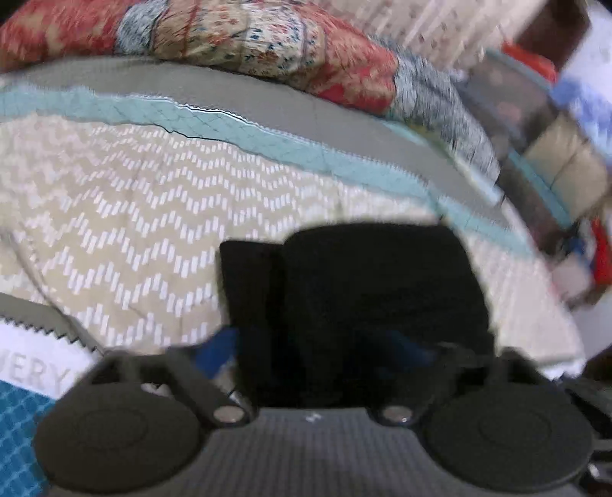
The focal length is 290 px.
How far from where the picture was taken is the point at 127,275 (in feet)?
0.582

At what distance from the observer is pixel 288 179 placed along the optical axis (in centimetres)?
33.2

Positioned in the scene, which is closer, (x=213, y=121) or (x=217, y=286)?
(x=217, y=286)

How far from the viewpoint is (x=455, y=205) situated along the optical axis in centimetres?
53.4

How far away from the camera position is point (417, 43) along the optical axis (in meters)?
0.988

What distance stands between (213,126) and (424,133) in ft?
2.072

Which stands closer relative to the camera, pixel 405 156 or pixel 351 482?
pixel 351 482

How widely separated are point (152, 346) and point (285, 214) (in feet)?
0.606

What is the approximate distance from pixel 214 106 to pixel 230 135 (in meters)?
0.093

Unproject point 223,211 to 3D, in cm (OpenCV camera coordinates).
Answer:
(-8.4, -4.9, 25.6)

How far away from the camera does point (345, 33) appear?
1.772ft

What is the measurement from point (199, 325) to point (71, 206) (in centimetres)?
16.1

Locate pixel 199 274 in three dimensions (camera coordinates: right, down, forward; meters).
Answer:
(-0.087, 0.008, 0.207)

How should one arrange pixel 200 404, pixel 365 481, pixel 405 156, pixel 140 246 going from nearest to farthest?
1. pixel 365 481
2. pixel 200 404
3. pixel 140 246
4. pixel 405 156

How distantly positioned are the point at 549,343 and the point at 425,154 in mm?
534

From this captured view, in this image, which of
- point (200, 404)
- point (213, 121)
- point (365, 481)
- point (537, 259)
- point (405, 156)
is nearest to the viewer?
point (365, 481)

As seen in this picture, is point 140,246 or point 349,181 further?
point 349,181

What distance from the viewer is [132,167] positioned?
236mm

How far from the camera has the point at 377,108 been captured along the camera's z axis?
646 mm

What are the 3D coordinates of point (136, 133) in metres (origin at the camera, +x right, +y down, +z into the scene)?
(-0.212, -0.155, 0.267)

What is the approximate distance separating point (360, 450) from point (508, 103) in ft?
4.356

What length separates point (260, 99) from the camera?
0.454 meters

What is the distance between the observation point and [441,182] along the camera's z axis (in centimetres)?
58.0
